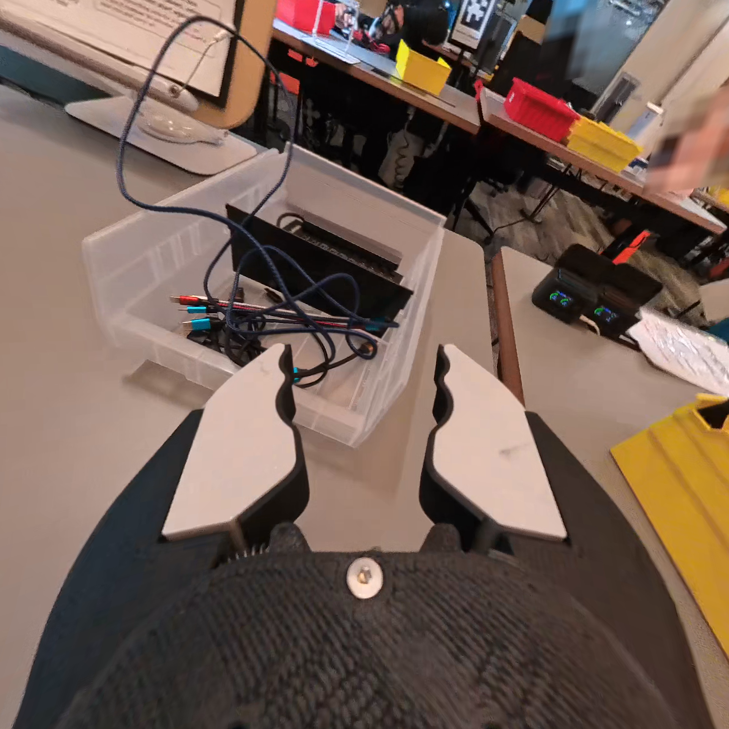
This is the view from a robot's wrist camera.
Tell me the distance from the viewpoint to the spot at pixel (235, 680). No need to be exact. 4cm.
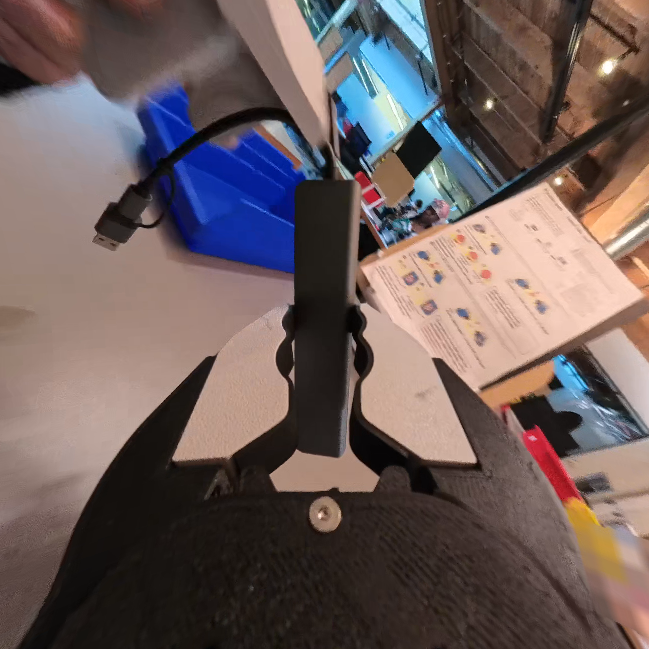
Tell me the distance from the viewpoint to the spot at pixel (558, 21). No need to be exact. 334cm.
